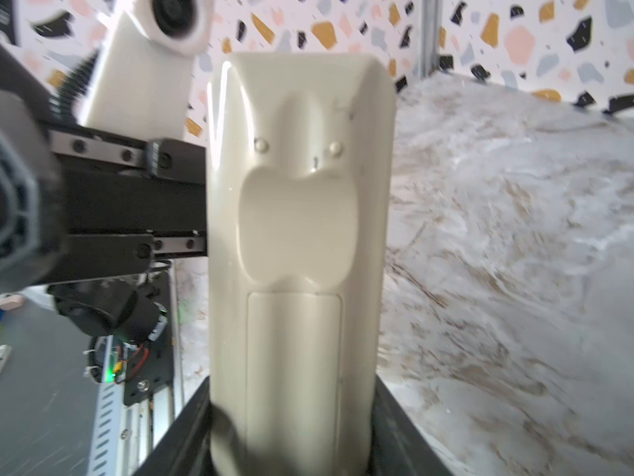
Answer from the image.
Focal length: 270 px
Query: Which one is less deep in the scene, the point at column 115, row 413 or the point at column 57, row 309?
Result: The point at column 57, row 309, I think.
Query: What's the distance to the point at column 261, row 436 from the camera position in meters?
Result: 0.066 m or so.
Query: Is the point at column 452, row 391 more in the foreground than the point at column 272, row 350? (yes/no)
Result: No.
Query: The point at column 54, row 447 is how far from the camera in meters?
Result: Close to 0.318 m.
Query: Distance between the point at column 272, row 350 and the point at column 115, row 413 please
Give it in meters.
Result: It's about 0.418 m.
